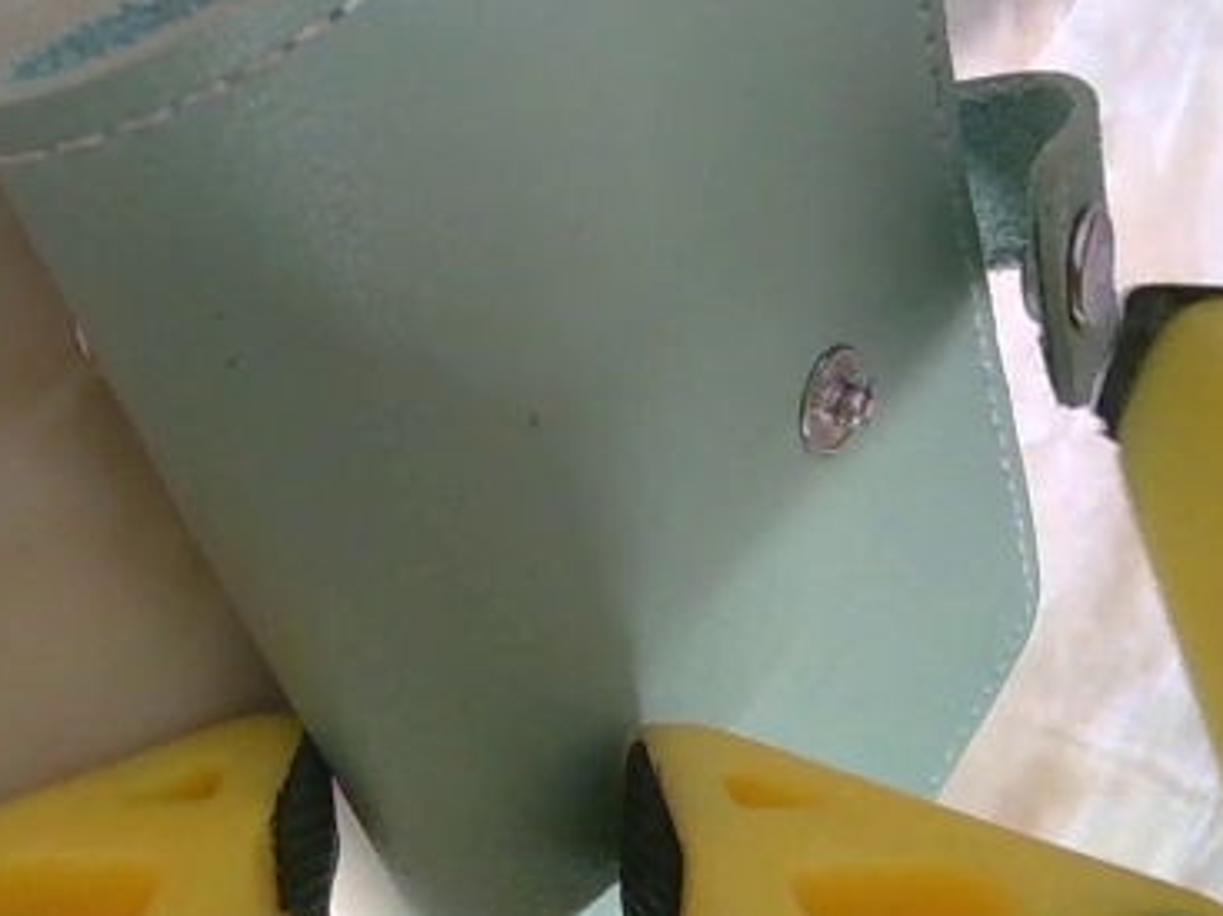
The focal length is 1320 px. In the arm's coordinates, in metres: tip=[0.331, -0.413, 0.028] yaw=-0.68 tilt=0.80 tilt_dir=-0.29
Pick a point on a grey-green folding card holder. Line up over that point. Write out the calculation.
Grey-green folding card holder: at (464, 218)
Going straight down, the gripper lands at: (479, 782)
Offset right in the image ≈ -0.010 m
Offset up in the image ≈ 0.042 m
Image right, in the arm's axes = (cos(yaw), sin(yaw)) = (cos(-0.68), sin(-0.68)) = (0.778, -0.629)
Image up, in the arm's axes = (-sin(yaw), cos(yaw)) = (0.629, 0.778)
Move = offset right × image right + offset up × image up = -0.010 × (0.778, -0.629) + 0.042 × (0.629, 0.778) = (0.019, 0.039) m
Goal = tip + move = (0.331, -0.413) + (0.019, 0.039) = (0.350, -0.374) m
Distance to move = √(0.019² + 0.039²) = 0.043 m
Lined up to begin with (within 0.02 m)? 0.043 ≥ 0.02, so no
